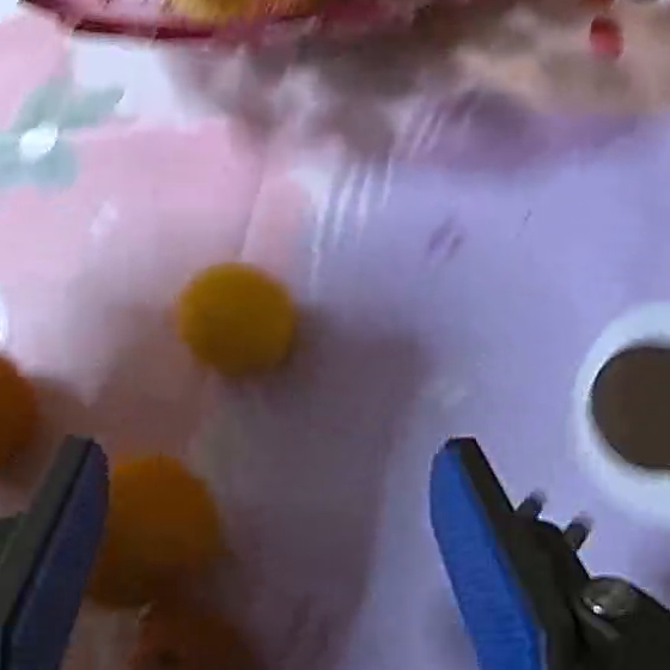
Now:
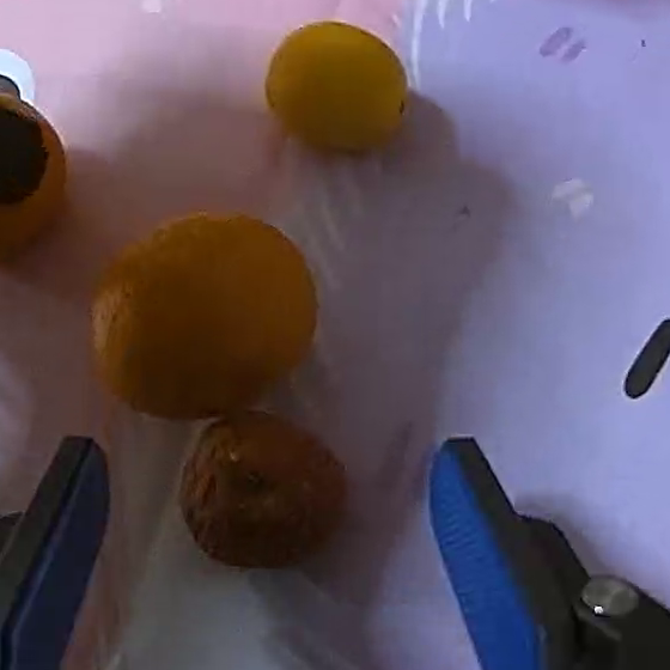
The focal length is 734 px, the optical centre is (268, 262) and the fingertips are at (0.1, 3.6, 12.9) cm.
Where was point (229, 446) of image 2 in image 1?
[159, 632]
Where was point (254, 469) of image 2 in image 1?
[174, 651]
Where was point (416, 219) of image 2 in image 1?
[316, 425]
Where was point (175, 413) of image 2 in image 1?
[122, 603]
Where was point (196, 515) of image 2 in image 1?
out of view
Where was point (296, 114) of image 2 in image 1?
[204, 349]
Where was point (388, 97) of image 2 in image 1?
[279, 325]
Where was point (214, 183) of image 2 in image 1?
[153, 400]
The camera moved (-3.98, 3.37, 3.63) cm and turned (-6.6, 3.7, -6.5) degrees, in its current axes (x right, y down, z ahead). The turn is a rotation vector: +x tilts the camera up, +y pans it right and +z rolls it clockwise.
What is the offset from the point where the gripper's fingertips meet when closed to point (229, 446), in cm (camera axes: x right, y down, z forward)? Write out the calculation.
Match in image 1: (159, 632)
Lens distortion: too large to triangulate
Depth ≈ 12.9 cm
Right of the camera = (x - centre x) * depth / focal length = (229 - 268) * 12.9 / 734 = -0.7 cm
Down from the camera = (y - centre y) * depth / focal length = (446 - 262) * 12.9 / 734 = 3.2 cm
From the fingertips = (right, down, depth) - fingertips = (-0.7, 3.2, 12.9) - (0.1, 3.6, 12.9) = (-0.8, -0.4, 0.0) cm
Would closing now pinch that exact spot? yes
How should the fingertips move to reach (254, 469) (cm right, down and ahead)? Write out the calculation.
Match in image 1: (174, 651)
Lens distortion: too large to triangulate
Depth ≈ 12.7 cm
Right of the camera = (x - centre x) * depth / focal length = (254 - 268) * 12.7 / 734 = -0.2 cm
Down from the camera = (y - centre y) * depth / focal length = (469 - 262) * 12.7 / 734 = 3.6 cm
From the fingertips = (right, down, depth) - fingertips = (-0.2, 3.6, 12.7) - (0.1, 3.6, 12.9) = (-0.3, 0.0, -0.2) cm
Would closing now pinch that exact spot? yes
